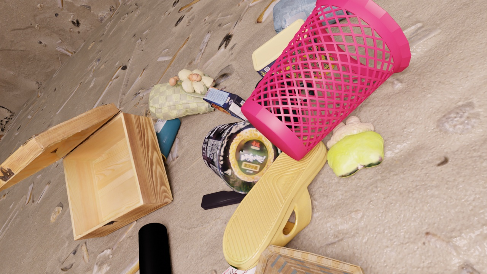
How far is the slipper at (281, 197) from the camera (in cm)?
57.1
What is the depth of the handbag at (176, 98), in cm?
92.0
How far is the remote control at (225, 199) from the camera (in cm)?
70.2
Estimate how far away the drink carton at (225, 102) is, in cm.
83.1
